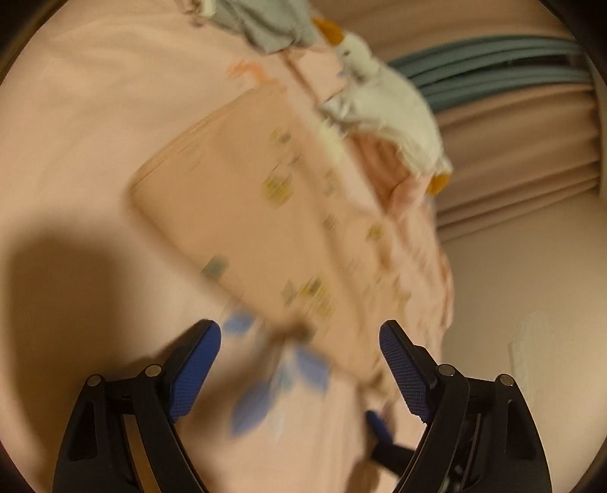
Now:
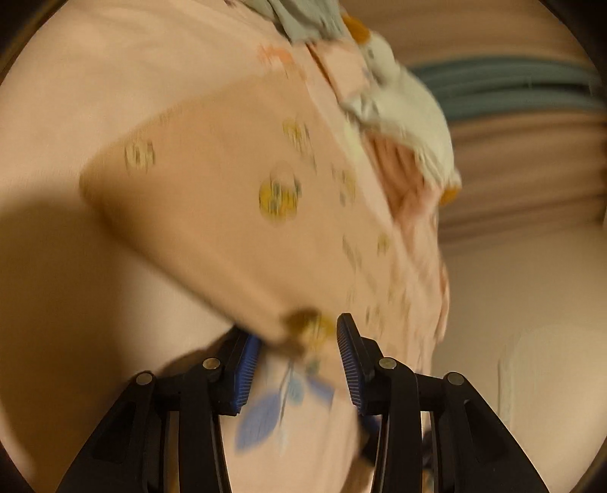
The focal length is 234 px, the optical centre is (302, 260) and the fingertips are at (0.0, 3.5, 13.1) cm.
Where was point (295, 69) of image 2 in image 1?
[272, 83]
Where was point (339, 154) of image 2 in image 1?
[322, 154]
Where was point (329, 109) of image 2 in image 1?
[307, 113]
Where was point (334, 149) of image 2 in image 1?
[317, 150]
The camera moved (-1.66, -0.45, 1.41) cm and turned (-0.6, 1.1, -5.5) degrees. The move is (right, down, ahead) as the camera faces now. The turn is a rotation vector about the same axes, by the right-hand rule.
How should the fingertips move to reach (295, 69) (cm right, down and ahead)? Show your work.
Same point in image 1: (272, 83)
Lens distortion: too large to triangulate
Estimated depth: about 19.1 cm
Right of the camera: about -0.7 cm
Down from the camera: about -20.7 cm
From the fingertips = (right, down, depth) - fingertips = (-0.7, -20.7, 19.1) - (0.0, 3.5, 13.1) = (-0.7, -24.2, 6.0) cm
Is that point where the fingertips would close? no
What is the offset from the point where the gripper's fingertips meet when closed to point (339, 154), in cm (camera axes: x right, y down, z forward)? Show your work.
Same point in image 1: (322, 154)
Lens distortion: too large to triangulate
Estimated depth: about 24.0 cm
Right of the camera: about 4.1 cm
Down from the camera: about -11.8 cm
From the fingertips = (right, down, depth) - fingertips = (4.1, -11.8, 24.0) - (0.0, 3.5, 13.1) = (4.1, -15.3, 10.9) cm
Is that point where the fingertips would close? no
